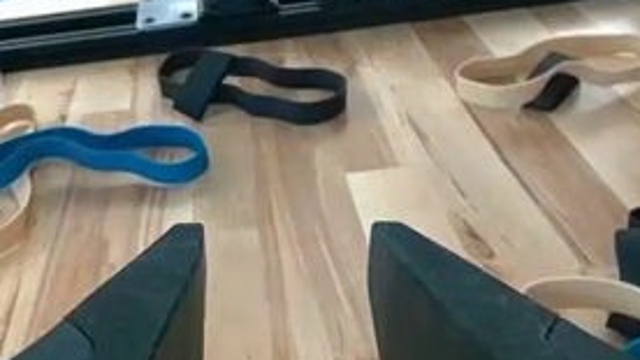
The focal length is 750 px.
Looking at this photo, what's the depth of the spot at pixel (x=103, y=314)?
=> Approximately 7.4 centimetres
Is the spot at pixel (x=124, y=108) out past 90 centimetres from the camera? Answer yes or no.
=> No
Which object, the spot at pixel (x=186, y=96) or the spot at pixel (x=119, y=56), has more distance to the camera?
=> The spot at pixel (x=119, y=56)
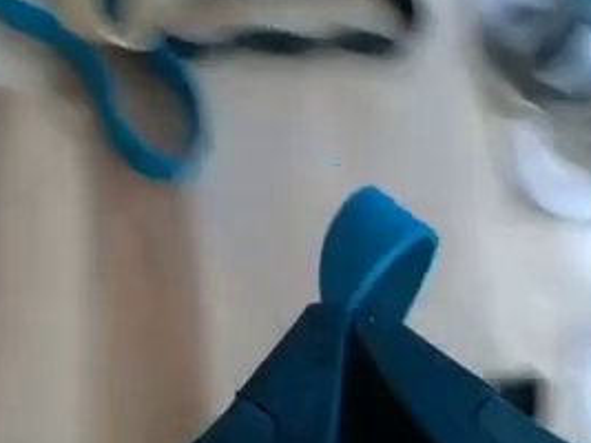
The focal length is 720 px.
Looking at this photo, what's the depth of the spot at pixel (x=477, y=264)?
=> Approximately 31.7 centimetres
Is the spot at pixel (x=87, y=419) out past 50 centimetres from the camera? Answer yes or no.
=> No
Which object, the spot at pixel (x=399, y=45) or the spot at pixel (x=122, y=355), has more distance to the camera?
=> The spot at pixel (x=399, y=45)
